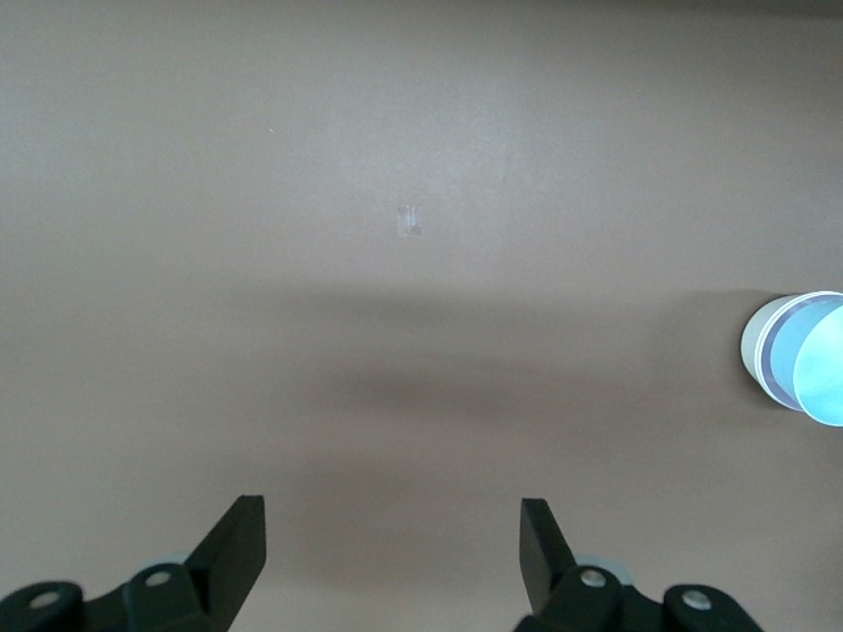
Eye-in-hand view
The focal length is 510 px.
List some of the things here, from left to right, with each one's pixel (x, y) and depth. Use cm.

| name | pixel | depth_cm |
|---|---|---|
| clear plastic square | [407, 217] | 51.3 |
| blue and white cup | [792, 346] | 44.9 |

